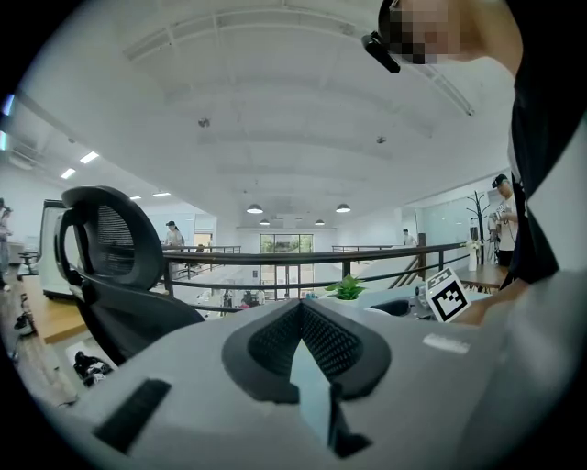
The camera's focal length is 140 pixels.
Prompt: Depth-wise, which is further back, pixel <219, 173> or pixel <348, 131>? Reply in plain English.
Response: My answer is pixel <219, 173>.

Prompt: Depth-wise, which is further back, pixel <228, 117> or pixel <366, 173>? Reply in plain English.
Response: My answer is pixel <366, 173>.

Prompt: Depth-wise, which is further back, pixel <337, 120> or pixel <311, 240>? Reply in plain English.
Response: My answer is pixel <311, 240>.

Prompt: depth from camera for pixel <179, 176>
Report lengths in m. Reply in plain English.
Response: About 2.54 metres from the camera.

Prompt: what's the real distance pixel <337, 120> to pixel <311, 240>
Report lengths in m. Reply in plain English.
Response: Roughly 4.84 metres.

